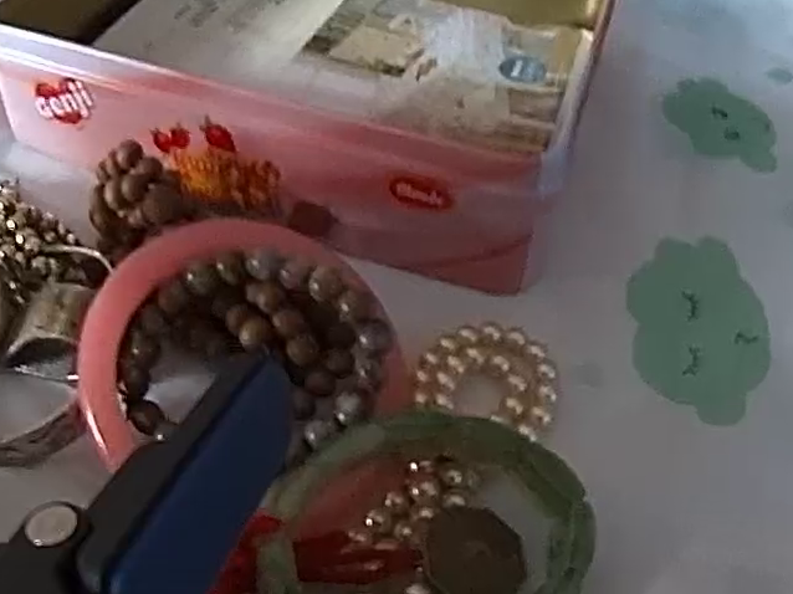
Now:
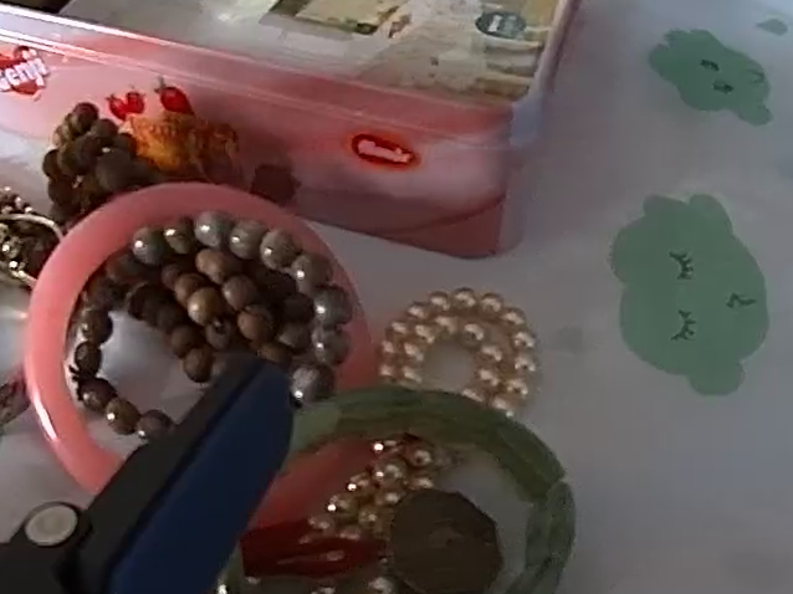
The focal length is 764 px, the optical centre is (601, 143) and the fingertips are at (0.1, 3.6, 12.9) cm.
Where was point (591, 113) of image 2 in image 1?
[609, 159]
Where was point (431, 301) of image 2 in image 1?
[460, 333]
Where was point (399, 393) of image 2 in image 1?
[432, 417]
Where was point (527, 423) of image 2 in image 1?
[550, 447]
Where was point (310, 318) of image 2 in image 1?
[351, 346]
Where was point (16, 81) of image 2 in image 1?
[60, 110]
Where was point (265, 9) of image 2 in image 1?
[297, 47]
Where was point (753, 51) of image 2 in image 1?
[760, 99]
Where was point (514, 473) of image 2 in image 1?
[538, 492]
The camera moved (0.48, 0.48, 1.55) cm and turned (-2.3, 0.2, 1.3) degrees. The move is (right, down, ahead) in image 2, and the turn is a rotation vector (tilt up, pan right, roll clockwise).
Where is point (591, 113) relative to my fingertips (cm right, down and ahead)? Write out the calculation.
In image 1: (609, 159)
Lens distortion: too large to triangulate
Depth ≈ 25.6 cm
Right of the camera = (x - centre x) × depth / focal length = (591 - 601) × 25.6 / 764 = -0.3 cm
Down from the camera = (y - centre y) × depth / focal length = (113 - 143) × 25.6 / 764 = -1.0 cm
Offset = (right, down, depth) - fingertips = (-0.3, -1.0, 25.6) - (0.1, 3.6, 12.9) = (-0.4, -4.6, 12.7) cm
Would the fingertips close on that exact spot? no
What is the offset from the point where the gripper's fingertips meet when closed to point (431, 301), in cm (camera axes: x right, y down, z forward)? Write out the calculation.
In image 1: (460, 333)
Lens distortion: small
With the camera's turn undone = (460, 333) rotated by (2.3, -0.2, -1.3) degrees = (463, 304)
Shift in x = 463 - 431 = 32 px
Pixels from centre = 463 - 601 = -138 px
Depth = (focal length × move right - pixels from centre × move ahead) / shift = (764 × 0.48 - (-138) × 1.55) / 32 = (366.72 - (-213.9)) / 32 = 580.62 / 32 = 18.1 cm
Right of the camera ≈ -4.2 cm
Down from the camera ≈ 3.9 cm
Offset = (right, down, depth) - fingertips = (-4.2, 3.9, 18.1) - (0.1, 3.6, 12.9) = (-4.3, 0.3, 5.2) cm
Would the fingertips close on that exact spot? no
